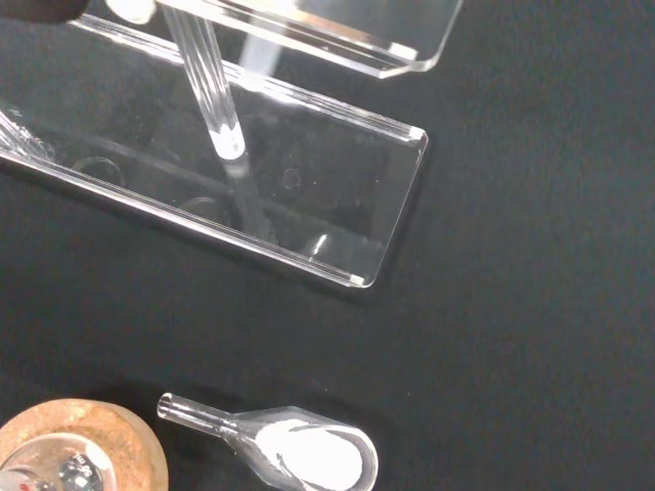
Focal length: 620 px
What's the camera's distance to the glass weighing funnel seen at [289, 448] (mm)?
292

